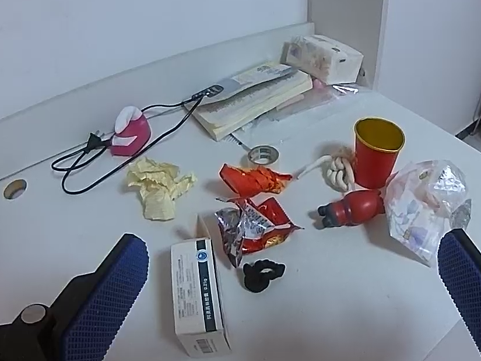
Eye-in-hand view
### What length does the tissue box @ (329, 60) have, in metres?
0.157

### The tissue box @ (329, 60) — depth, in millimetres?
646

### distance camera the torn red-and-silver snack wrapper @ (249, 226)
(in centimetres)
39.2

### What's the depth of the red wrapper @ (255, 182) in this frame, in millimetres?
453

